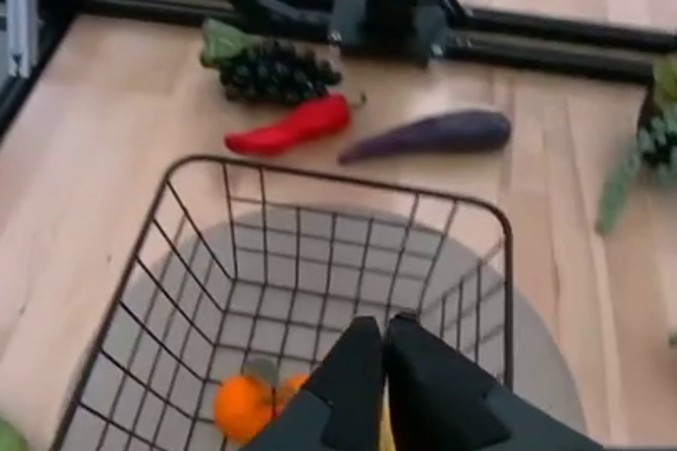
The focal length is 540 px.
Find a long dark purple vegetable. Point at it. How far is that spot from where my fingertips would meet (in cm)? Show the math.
Where the fingertips would meet: pixel (391, 344), depth ≈ 10.9 cm
Long dark purple vegetable: pixel (460, 131), depth ≈ 51.2 cm
Forward = object depth - fingertip depth = 51.2 - 10.9 = 40.3 cm
Right of the fingertips ≈ 10.5 cm
Down from the fingertips ≈ -13.4 cm
Straight-line distance = sqrt(forward^2 + right^2 + down^2) = sqrt(40.3^2 + 10.5^2 + (-13.4)^2) = 43.7 cm
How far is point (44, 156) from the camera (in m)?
0.51
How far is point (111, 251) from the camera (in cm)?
45.5
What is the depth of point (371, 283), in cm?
45.3
